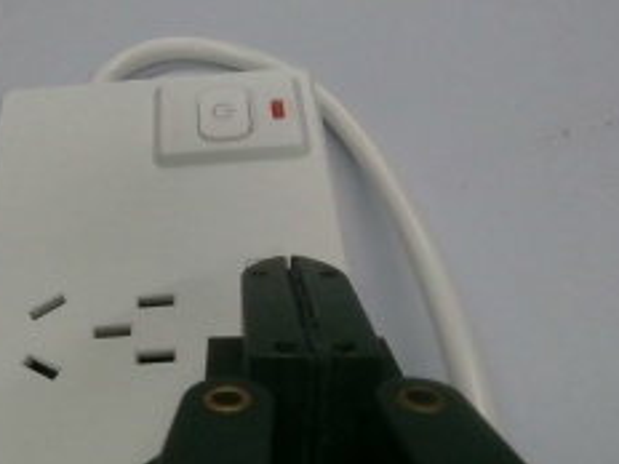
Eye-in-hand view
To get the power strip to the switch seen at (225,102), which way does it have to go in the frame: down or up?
up
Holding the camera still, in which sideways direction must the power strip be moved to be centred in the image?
right
